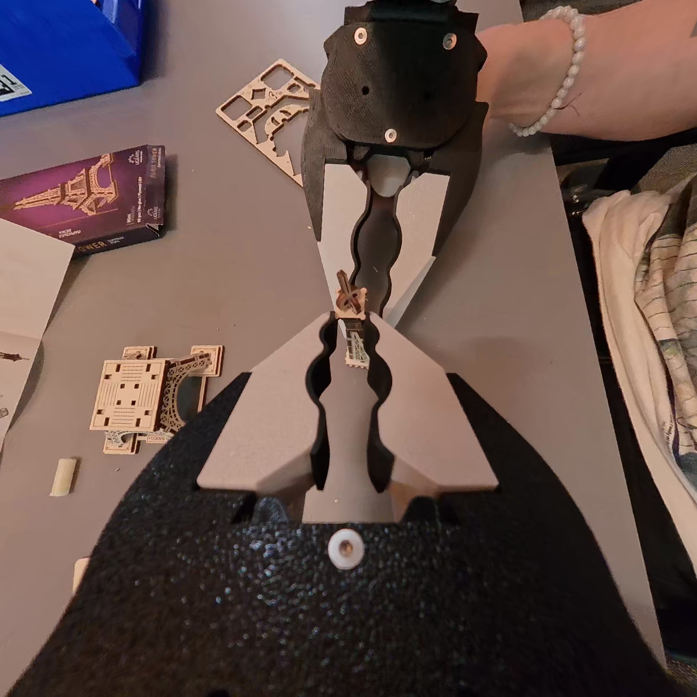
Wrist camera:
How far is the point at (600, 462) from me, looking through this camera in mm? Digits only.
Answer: 188
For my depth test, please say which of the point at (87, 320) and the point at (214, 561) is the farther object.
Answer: point at (87, 320)
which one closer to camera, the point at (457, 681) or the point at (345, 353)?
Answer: point at (457, 681)
